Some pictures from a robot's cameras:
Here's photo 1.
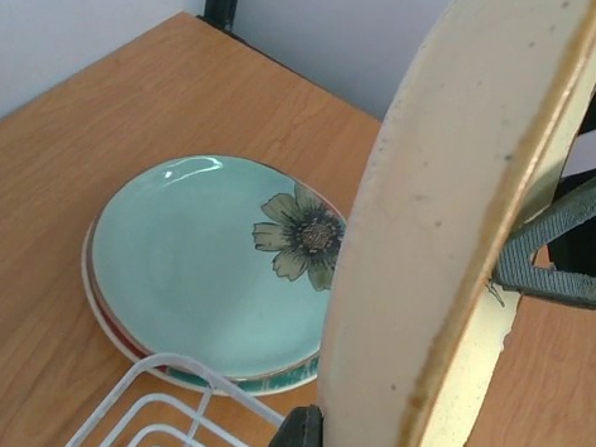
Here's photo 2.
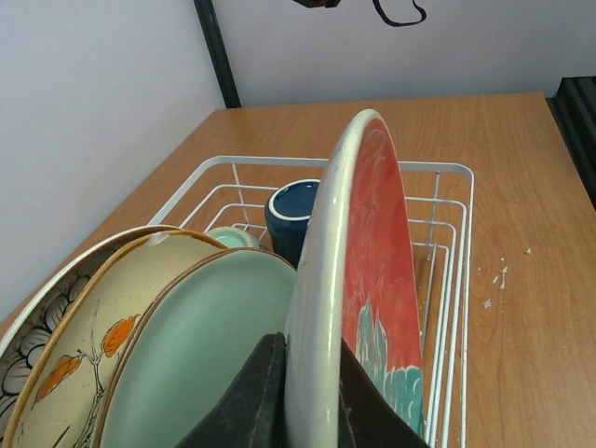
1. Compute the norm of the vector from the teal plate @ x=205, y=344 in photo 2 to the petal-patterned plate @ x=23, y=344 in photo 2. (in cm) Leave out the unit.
8.9
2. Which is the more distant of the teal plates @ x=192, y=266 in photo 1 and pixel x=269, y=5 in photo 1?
pixel x=269, y=5 in photo 1
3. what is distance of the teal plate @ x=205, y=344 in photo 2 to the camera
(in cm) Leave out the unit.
19.4
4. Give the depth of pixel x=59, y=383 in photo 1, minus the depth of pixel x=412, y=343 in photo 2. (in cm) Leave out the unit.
8.8
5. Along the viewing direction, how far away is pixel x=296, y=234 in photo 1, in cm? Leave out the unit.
42.4
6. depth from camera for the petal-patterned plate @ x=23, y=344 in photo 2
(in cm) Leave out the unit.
18.0
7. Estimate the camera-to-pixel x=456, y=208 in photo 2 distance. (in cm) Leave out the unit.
47.7
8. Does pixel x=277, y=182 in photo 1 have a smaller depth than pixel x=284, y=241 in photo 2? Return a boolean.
false
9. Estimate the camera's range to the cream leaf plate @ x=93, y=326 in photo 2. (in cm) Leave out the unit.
20.2
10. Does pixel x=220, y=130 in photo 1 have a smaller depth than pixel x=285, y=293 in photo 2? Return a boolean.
false
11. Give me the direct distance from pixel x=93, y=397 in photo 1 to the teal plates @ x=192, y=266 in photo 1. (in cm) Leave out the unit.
11.2
